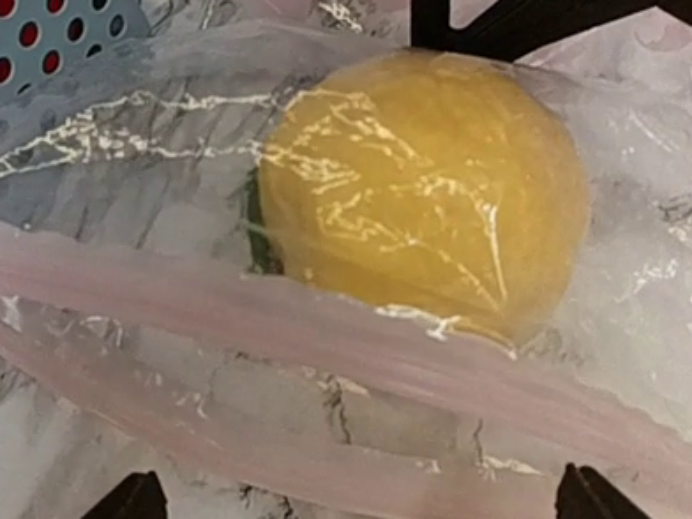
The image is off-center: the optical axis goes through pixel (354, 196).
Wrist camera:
**Question:** Roughly where is the lemon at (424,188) relative to the camera, in inches? Use x right, y down, z forward for the axes and give x, y, z.
**Answer:** (0.5, -0.1, 4.4)

